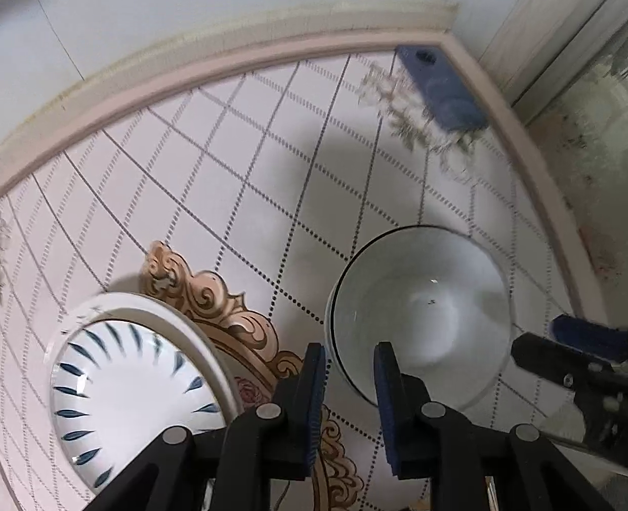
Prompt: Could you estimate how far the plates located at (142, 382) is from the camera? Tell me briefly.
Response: Estimated at 0.220 m.

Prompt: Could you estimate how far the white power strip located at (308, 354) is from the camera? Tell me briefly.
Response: I can't spot any white power strip.

